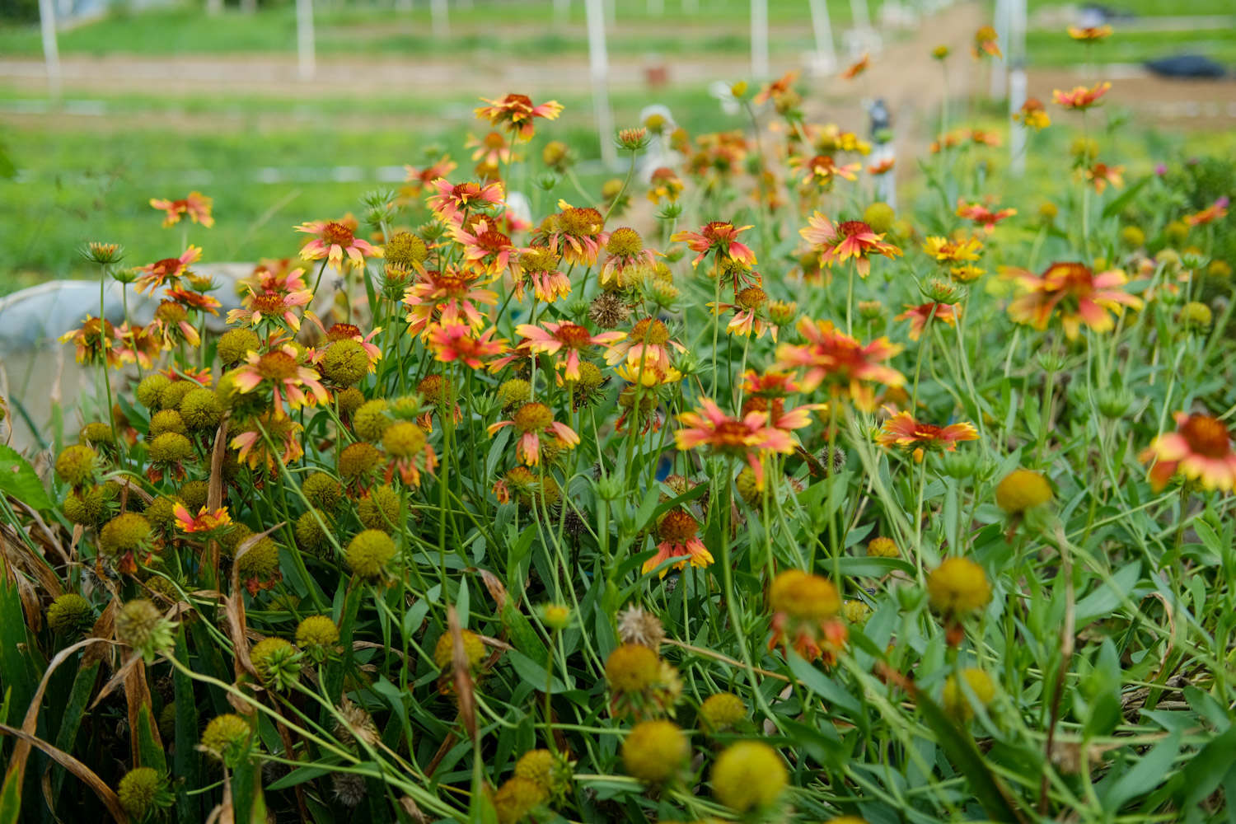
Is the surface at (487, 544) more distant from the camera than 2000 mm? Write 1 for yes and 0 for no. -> 0
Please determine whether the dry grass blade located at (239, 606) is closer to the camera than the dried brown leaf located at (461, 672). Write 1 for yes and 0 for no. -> 0
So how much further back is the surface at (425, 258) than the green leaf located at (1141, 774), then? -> 304 mm.
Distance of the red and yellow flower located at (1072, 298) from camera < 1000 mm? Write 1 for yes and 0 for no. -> 1
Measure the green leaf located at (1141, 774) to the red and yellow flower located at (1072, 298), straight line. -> 257 mm.
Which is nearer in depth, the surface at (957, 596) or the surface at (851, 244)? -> The surface at (957, 596).
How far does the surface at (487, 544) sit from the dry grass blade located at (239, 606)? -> 190 mm.
